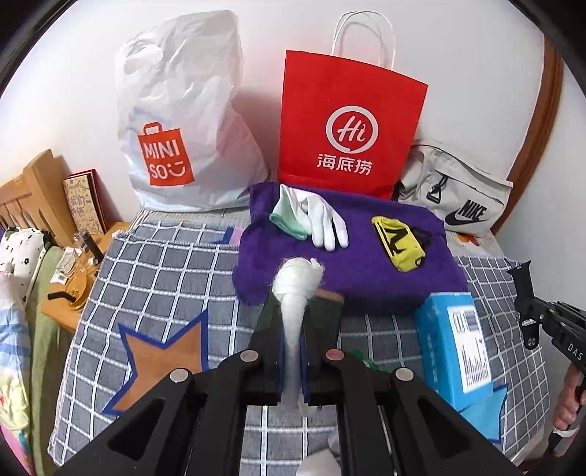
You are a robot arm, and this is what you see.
[request] I need to know: is the spot at (371, 220) over 70 centimeters from the camera? Reply YES or NO.
[reply] NO
[request] I need to know: is the spot at (378, 216) over 70 centimeters from the camera? Reply YES or NO.
[reply] NO
[request] I need to know: is the spot at (273, 231) over 20 centimeters from the camera? Reply YES or NO.
[reply] YES
[request] I need to know: is the spot at (358, 373) over 10 centimeters from the camera? Reply YES or NO.
[reply] NO
[request] I need to know: is the spot at (183, 290) over 20 centimeters from the camera? Reply YES or NO.
[reply] YES
[request] I need to know: is the spot at (143, 393) over 40 centimeters from the camera? Reply YES or NO.
[reply] NO
[request] What depth would a depth sensor at the camera report for the spot at (379, 379)?
[reply] About 6.5 centimeters
[request] Report the point-to-point distance between the spot at (371, 220) and the spot at (183, 290).
[reply] About 32.9 centimeters
